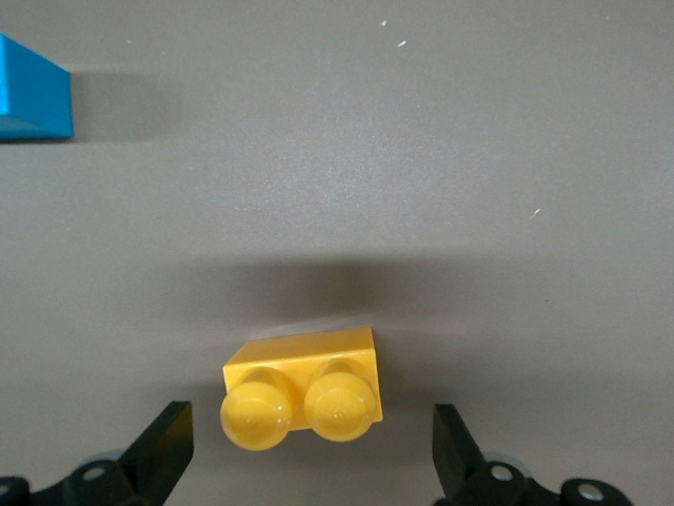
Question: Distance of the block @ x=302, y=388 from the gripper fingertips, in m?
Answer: 0.011 meters

